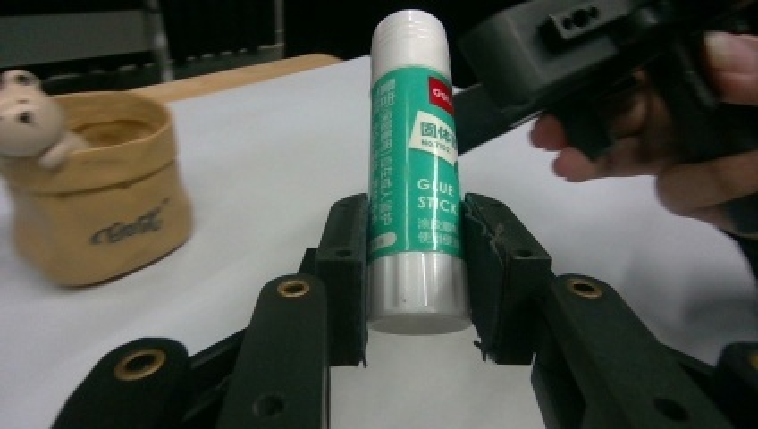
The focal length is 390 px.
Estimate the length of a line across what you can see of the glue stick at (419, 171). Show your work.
Actual size ~ 2.0 cm
Endpoints: (370, 171), (456, 171)
Apparent size = 456 - 370 = 86 px
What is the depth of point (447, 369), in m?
0.194
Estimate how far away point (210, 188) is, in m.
0.284
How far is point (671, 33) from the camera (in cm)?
13.5
